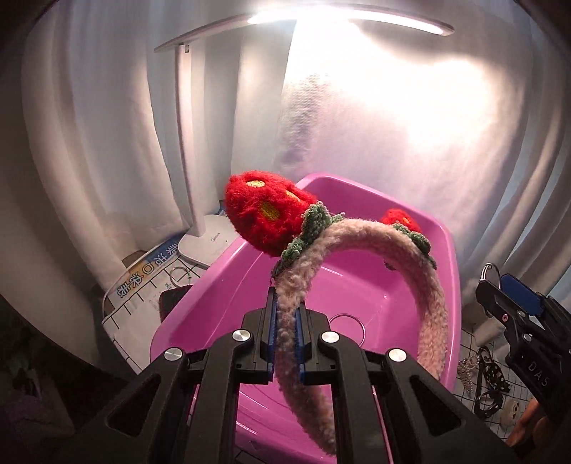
**Give me the direct distance from pixel (204, 129) to pixel (328, 124). (in m)**
0.249 m.

**which of the glossy pink bin seen at (451, 271) and the headband seen at (360, 243) does the camera see from farther away**
The glossy pink bin.

**Work out which of pixel (388, 291) and pixel (443, 118) is closer to the camera.**
Pixel (443, 118).

